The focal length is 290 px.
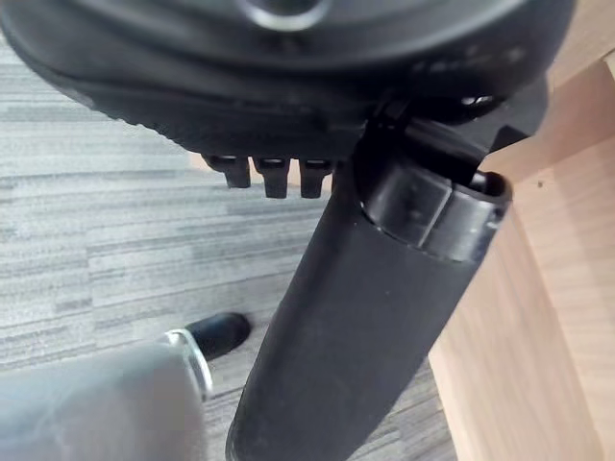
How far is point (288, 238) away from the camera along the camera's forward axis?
64.0cm

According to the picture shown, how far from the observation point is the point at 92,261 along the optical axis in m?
0.511

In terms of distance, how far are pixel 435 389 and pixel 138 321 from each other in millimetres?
637

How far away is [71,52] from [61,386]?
13.2 cm

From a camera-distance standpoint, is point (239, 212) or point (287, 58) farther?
point (239, 212)

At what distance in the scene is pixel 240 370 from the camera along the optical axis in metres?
0.543

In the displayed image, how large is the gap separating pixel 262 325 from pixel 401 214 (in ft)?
1.845

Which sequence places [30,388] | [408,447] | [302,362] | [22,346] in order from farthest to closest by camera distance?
[408,447] → [22,346] → [30,388] → [302,362]

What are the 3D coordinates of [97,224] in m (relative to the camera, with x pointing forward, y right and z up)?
(0.529, -0.406, 0.040)

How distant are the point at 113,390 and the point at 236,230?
1.626 feet

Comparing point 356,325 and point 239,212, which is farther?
point 239,212

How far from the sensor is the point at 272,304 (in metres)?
0.591

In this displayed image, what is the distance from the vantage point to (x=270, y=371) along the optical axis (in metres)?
0.066

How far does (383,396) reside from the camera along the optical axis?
0.217 ft

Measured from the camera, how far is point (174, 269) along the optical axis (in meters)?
0.550

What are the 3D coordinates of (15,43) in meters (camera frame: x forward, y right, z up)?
(0.046, -0.050, 0.034)

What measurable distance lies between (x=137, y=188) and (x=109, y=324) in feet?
0.840

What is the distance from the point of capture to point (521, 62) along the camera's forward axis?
0.148 ft

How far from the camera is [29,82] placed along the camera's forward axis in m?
0.553

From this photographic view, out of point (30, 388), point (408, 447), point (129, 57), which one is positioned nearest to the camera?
point (129, 57)

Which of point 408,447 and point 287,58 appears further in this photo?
point 408,447

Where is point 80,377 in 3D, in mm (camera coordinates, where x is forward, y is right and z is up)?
(123, -102, -56)

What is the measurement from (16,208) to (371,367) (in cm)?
69.5
